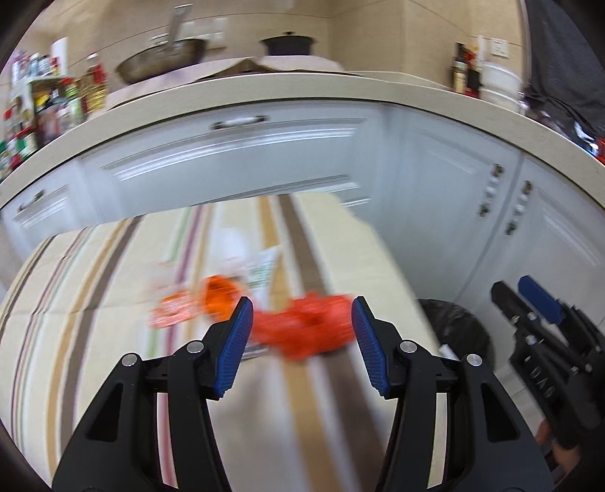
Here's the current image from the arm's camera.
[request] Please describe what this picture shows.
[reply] A black gripper is positioned before a striped table bearing a blurred red object and other small items, in a kitchen with pale cabinets and a curved countertop.
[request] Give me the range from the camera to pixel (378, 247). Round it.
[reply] Somewhere near 0.30 meters.
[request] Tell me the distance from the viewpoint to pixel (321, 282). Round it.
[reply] It's about 0.25 meters away.
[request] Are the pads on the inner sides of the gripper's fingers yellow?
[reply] No, they are blue.
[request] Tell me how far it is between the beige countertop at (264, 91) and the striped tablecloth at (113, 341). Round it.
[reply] Close to 0.50 meters.
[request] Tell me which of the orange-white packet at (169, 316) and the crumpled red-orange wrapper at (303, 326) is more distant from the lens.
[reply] That's the orange-white packet.
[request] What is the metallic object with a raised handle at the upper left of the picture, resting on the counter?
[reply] It is a pan.
